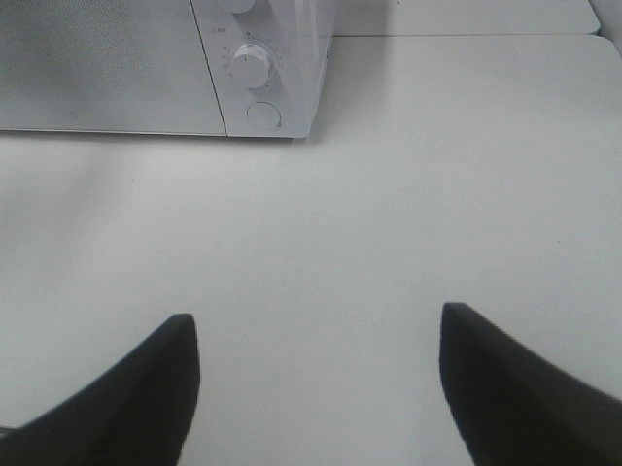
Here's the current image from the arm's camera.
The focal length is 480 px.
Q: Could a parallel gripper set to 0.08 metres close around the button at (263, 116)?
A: Yep.
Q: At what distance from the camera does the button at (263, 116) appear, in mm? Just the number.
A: 501
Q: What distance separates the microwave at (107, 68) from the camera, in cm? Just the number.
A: 48.1
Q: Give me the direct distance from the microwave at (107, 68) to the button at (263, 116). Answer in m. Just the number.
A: 0.158
